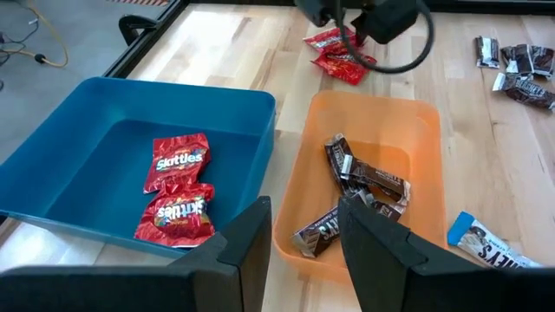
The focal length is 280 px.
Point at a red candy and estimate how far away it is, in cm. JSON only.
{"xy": [176, 225], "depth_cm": 28.1}
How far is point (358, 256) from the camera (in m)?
0.084
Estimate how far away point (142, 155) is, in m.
0.358
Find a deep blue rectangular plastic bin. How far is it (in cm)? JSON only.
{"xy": [74, 172], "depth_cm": 34.4}
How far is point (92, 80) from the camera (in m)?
0.352
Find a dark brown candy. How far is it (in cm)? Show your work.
Pixel: (523, 91)
Endpoints: (521, 103), (529, 82)
Apparent span = sqrt((529 - 521)**2 + (103 - 82)**2) = 22 px
Physical span ~ 2.9 cm
Distance = focal length * physical span / apparent span = 280 * 2.9 / 22 = 36.9 cm
